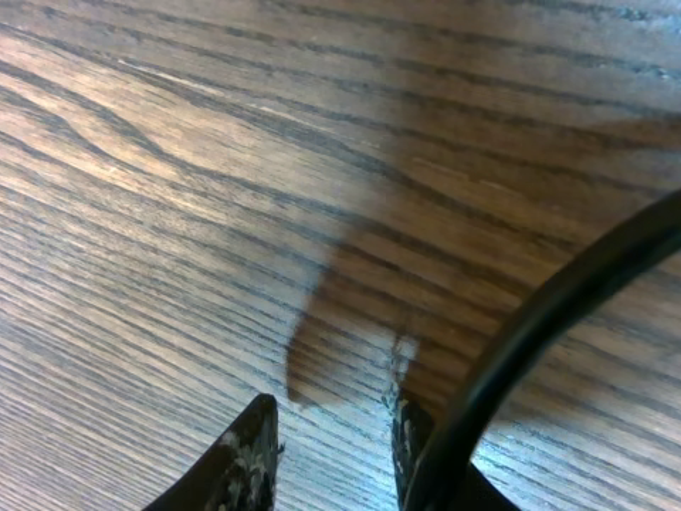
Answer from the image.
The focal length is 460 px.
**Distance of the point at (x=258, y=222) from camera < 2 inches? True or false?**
false

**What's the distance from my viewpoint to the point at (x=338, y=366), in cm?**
9.7

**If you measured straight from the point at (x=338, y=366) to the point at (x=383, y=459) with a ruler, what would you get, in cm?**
2.5

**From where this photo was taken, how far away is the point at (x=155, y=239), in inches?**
3.9

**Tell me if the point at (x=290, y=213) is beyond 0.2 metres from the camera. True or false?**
false

